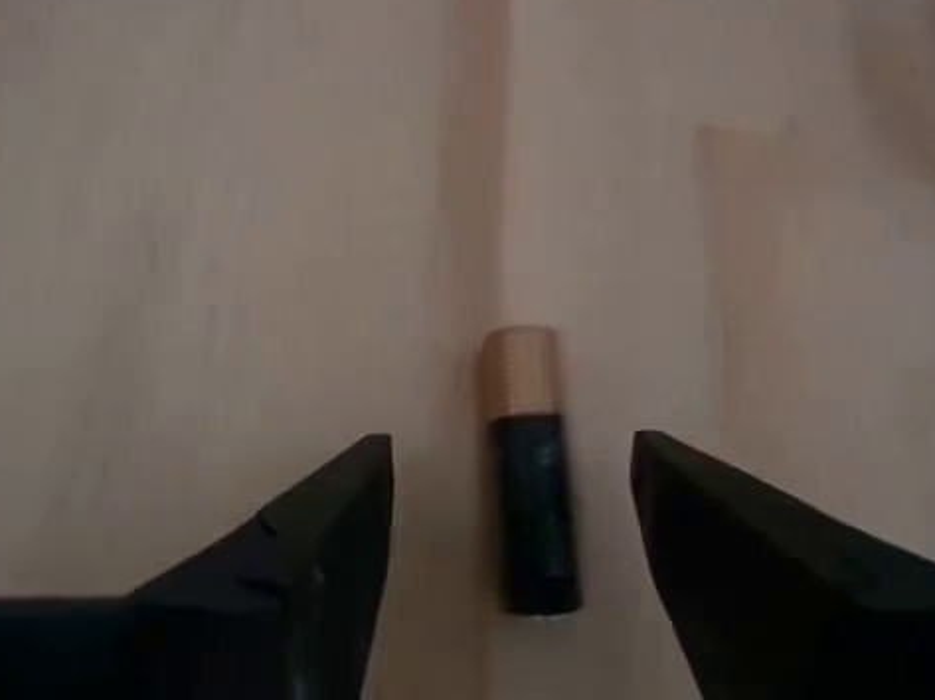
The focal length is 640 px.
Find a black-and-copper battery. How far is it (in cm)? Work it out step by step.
Pixel: (528, 469)
Edges: (513, 326), (541, 615)
Apparent size = √((541 − 513)² + (615 − 326)²) = 290 px
True size ≈ 4.8 cm
Distance = focal length × true size ÷ apparent size = 640 × 4.8 ÷ 290 = 10.6 cm
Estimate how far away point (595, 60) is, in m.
0.15
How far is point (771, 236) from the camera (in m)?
0.14
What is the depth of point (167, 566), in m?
0.10
